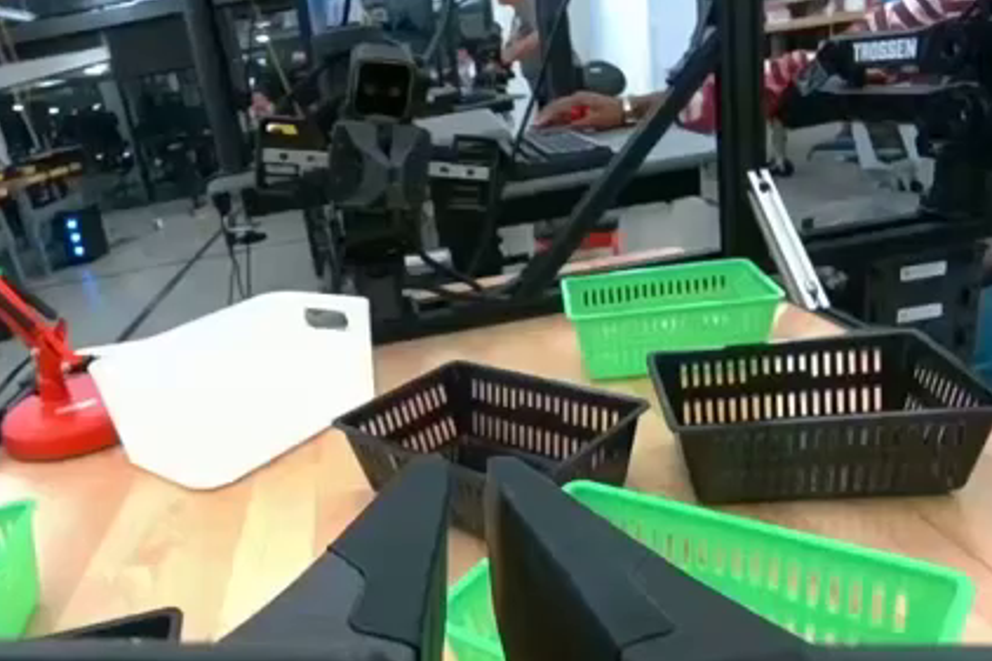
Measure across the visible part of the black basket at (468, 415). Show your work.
True size ≈ 17.4 cm
Edge pixels: (340, 420), (625, 481)
Apparent size = √((625 - 340)² + (481 - 420)²) = 291 px
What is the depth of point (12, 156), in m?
3.938
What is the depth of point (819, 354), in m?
0.467
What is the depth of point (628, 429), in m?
0.421
